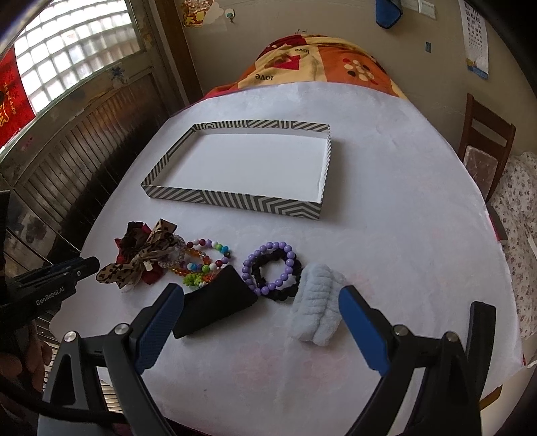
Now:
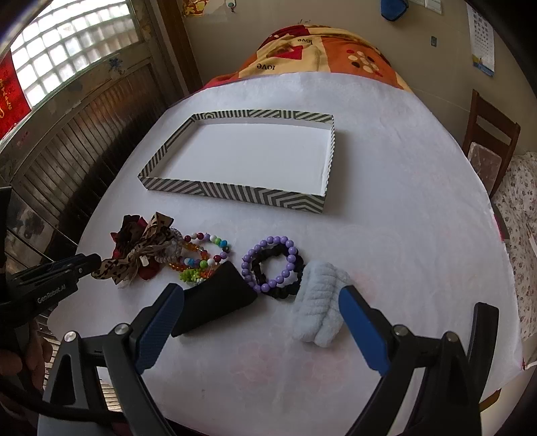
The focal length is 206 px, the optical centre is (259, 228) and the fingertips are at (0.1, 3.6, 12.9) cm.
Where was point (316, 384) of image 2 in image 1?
[316, 382]
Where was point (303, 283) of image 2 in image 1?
[301, 285]
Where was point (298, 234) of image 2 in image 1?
[297, 240]
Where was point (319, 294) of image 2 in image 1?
[316, 295]
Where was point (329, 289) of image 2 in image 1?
[326, 290]
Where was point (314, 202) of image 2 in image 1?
[311, 209]
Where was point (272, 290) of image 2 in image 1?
[272, 293]
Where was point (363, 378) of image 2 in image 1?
[362, 376]
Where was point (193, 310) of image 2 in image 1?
[195, 313]
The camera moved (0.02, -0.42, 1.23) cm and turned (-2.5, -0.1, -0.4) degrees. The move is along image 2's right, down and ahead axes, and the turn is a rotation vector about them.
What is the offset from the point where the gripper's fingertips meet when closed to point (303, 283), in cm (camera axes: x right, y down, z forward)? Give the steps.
Same point in image 1: (301, 285)
Lens distortion: small
With the camera's turn undone = (301, 285) rotated by (2.5, 0.1, 0.4) degrees = (301, 276)
Shift in y = 276 - 283 = -7 px, too small to triangulate
Depth ~ 20.5 cm
Right of the camera ~ 4.5 cm
Down from the camera ~ 5.7 cm
From the fingertips = (right, down, depth) - fingertips = (4.5, 5.7, 20.5) - (0.1, 3.6, 12.9) = (4.4, 2.1, 7.6) cm
Between the fingers? no
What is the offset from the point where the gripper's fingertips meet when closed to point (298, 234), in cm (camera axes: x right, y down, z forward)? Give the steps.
Same point in image 1: (297, 240)
Lens distortion: small
With the camera's turn undone = (297, 240) rotated by (2.5, 0.1, 0.4) degrees = (297, 231)
Shift in y = 231 - 234 = -3 px, too small to triangulate
Depth ~ 25.9 cm
Right of the camera = (x - centre x) * depth / focal length = (298 - 259) * 25.9 / 206 = 4.9 cm
Down from the camera = (y - centre y) * depth / focal length = (234 - 228) * 25.9 / 206 = 0.8 cm
From the fingertips = (right, down, depth) - fingertips = (4.9, 0.8, 25.9) - (0.1, 3.6, 12.9) = (4.8, -2.8, 13.0) cm
Between the fingers? no
